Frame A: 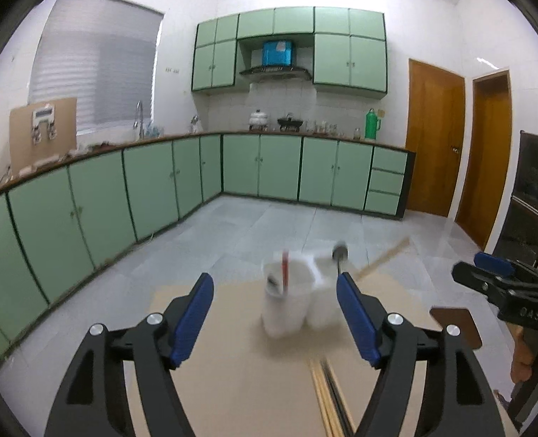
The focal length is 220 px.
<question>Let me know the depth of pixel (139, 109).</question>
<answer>1.53 m</answer>
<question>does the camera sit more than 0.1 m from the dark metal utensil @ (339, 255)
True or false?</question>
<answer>true</answer>
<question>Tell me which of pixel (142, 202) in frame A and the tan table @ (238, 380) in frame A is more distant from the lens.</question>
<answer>pixel (142, 202) in frame A</answer>
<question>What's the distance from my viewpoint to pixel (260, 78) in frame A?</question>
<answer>2.32 m</answer>
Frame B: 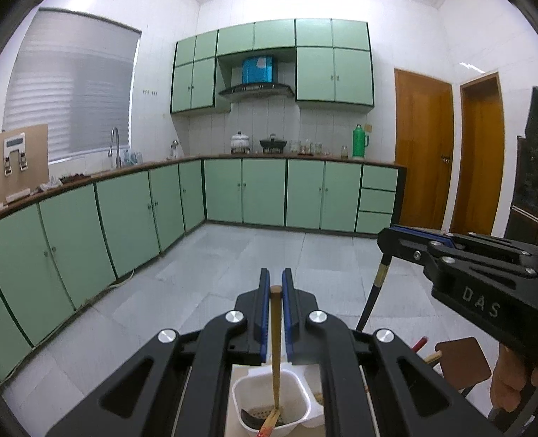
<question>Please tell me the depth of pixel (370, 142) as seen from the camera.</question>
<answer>2.26 m</answer>
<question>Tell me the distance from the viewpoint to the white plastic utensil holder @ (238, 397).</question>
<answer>0.17 m</answer>
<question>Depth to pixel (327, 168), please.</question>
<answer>1.97 m</answer>
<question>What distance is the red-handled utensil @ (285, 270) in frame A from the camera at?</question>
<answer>0.21 m</answer>
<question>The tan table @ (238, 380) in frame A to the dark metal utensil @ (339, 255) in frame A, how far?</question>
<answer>0.25 m</answer>
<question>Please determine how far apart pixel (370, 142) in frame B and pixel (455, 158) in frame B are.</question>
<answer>1.24 m</answer>
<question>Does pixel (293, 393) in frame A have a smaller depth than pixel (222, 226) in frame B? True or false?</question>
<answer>true</answer>
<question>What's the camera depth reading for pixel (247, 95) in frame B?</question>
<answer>2.18 m</answer>
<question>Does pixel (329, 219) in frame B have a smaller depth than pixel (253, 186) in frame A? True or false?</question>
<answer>true</answer>
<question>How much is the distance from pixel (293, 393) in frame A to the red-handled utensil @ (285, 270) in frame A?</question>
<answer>0.19 m</answer>
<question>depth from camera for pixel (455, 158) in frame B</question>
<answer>1.94 m</answer>
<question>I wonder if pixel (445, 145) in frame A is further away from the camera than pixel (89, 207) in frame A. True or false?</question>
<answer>true</answer>
